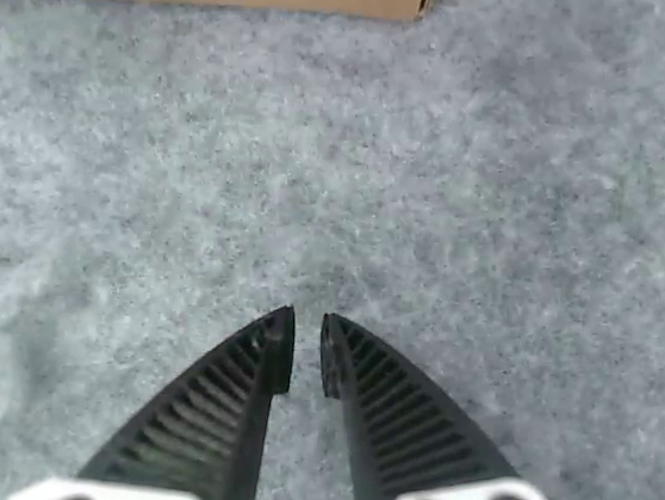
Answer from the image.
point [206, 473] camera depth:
8.5 cm.
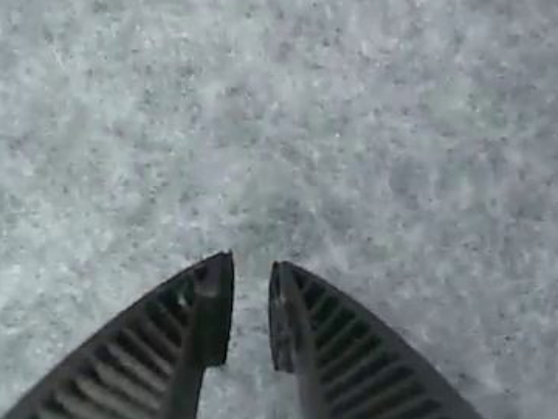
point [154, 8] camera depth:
14.9 cm.
